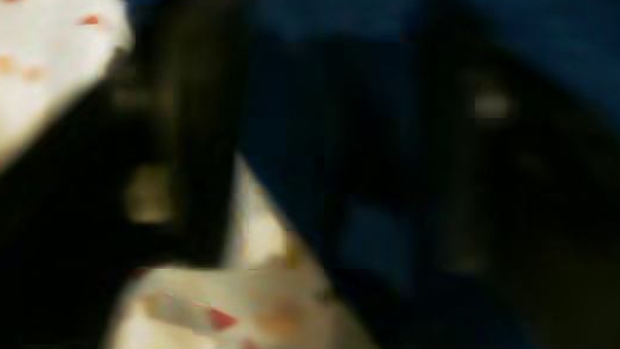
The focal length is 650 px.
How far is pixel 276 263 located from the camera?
18.5cm

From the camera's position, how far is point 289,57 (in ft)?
0.557

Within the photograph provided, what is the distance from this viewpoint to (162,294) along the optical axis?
0.197 metres

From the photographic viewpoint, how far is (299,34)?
168 millimetres

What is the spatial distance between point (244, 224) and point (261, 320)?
2.7cm

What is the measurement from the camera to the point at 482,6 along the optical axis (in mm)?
150

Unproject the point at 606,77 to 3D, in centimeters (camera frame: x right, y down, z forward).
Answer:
(6.7, -2.2, 14.3)

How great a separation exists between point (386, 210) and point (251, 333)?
0.055 metres

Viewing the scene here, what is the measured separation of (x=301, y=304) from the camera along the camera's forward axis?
0.184 m

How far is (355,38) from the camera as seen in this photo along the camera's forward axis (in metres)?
0.162

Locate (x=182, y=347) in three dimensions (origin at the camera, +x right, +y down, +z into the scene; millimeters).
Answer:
(-37, 49, 197)

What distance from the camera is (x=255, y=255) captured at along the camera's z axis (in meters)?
0.187

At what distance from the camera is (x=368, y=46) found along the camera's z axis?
16.1cm

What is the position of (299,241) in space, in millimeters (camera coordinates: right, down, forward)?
(-3, 17, 178)
